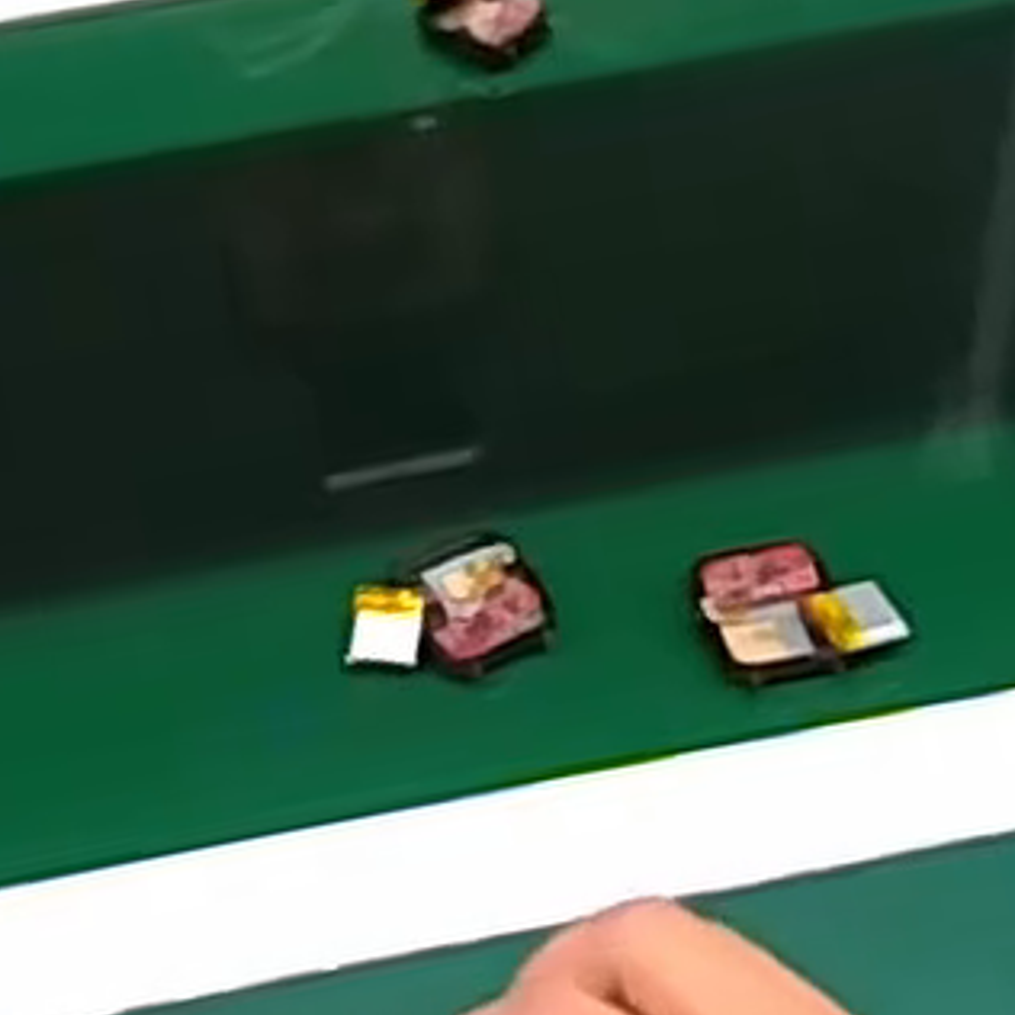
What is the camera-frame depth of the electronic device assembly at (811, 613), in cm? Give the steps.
Edges: (695, 617), (908, 619)
Physical size across the line of sight ≈ 5.9 cm
Apparent size = √((908 − 695)² + (619 − 617)²) = 213 px
Focal length ≈ 2150 px
Distance from the camera = focal length × physical size / apparent size = 2150 × 5.9 / 213 = 59.6 cm
